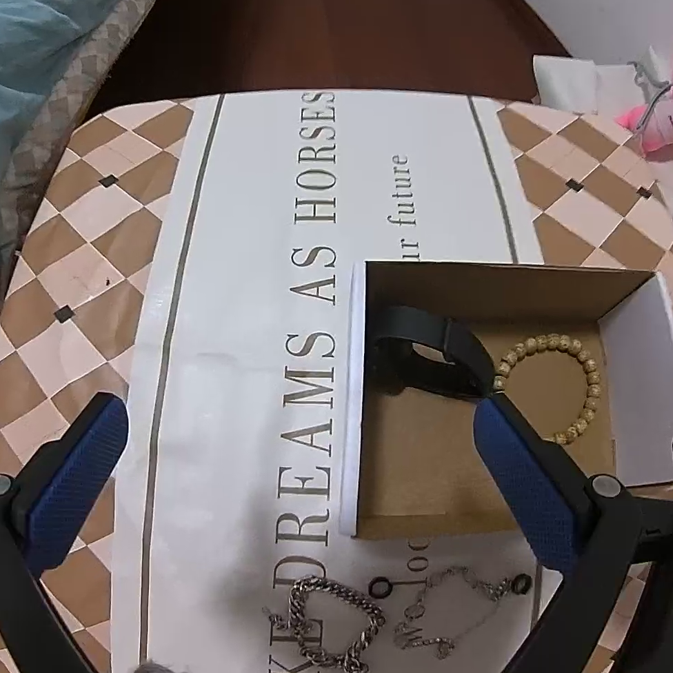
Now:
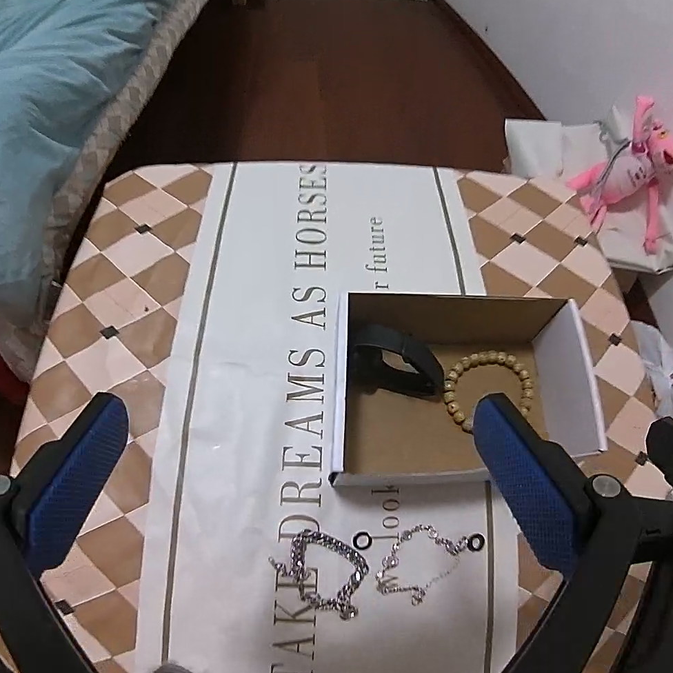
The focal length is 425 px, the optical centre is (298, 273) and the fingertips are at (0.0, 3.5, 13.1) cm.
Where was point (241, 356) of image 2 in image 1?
[225, 344]
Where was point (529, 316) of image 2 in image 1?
[599, 291]
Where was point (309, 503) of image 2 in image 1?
[313, 541]
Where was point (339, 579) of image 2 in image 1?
[349, 633]
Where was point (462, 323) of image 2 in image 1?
[515, 300]
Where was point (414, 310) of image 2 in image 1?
[453, 284]
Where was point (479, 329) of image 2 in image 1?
[536, 308]
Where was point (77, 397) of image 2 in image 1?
[30, 396]
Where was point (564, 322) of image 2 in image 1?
[647, 301]
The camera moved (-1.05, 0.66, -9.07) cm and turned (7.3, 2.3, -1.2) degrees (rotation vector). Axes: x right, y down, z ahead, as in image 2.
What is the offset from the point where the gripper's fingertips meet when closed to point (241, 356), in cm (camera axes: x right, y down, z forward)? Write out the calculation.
Match in image 1: (225, 344)
Lens distortion: small
With the camera's turn undone = (225, 344) rotated by (-7.3, -2.3, 1.2) degrees = (203, 400)
Parallax in y = 400 - 356 = 44 px
Pixels from centre = 400 - 273 = 127 px
Depth = (focal length * move down - pixels from centre * move ahead) / parallax = (425 * 0.66 - 127 * (-9.07)) / 44 = (280.5 - (-1151.89)) / 44 = 1432.39 / 44 = 32.6 cm
Right of the camera: about -4.4 cm
Down from the camera: about 6.5 cm
Offset = (right, down, depth) - fingertips = (-4.4, 6.5, 32.6) - (0.0, 3.5, 13.1) = (-4.4, 3.0, 19.5) cm
Between the fingers? no
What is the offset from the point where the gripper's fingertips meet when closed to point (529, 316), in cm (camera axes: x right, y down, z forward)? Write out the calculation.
Match in image 1: (599, 291)
Lens distortion: too large to triangulate
Depth: about 29.2 cm
Right of the camera: about 17.8 cm
Down from the camera: about 3.3 cm
Offset = (right, down, depth) - fingertips = (17.8, 3.3, 29.2) - (0.0, 3.5, 13.1) = (17.8, -0.2, 16.1) cm
Between the fingers? no
